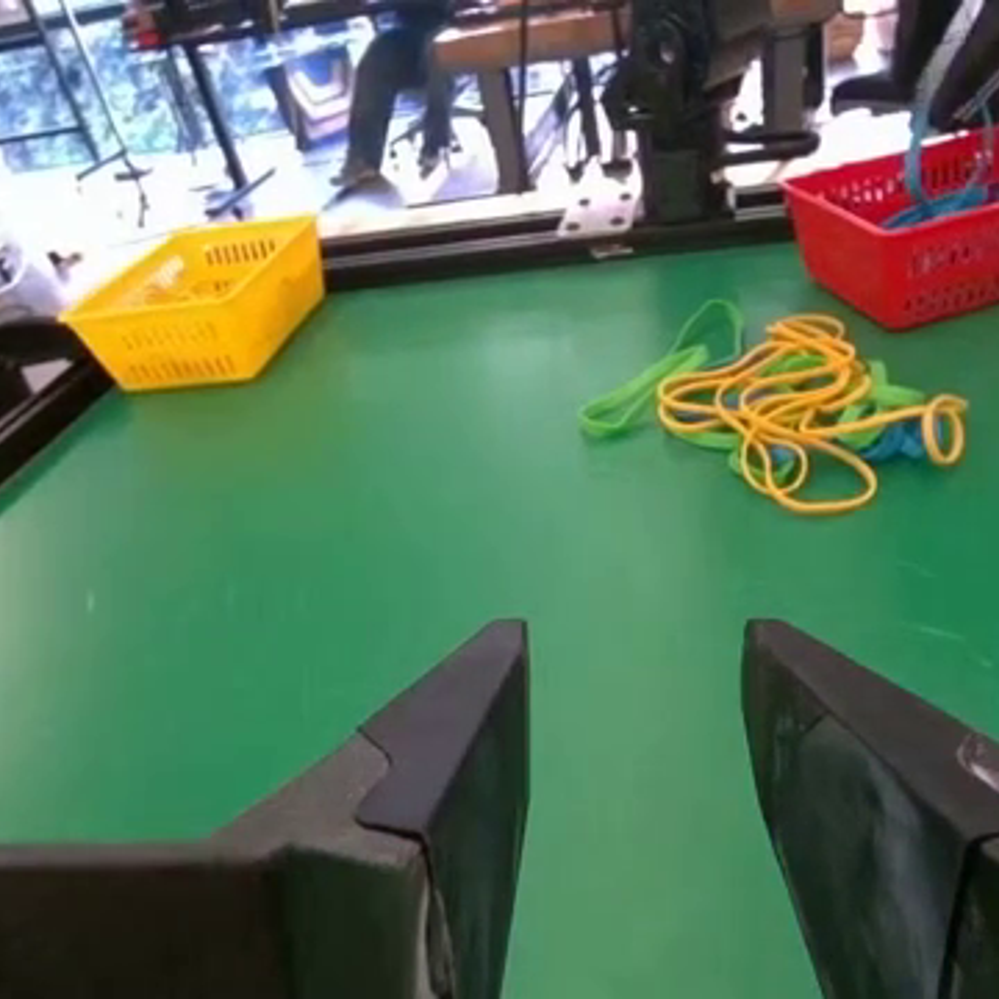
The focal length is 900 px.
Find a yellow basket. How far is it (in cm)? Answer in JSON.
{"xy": [190, 320], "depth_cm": 49.9}
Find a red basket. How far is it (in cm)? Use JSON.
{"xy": [922, 273], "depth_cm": 42.3}
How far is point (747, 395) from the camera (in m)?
0.391
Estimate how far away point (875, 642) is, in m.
0.283
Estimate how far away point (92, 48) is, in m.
3.683
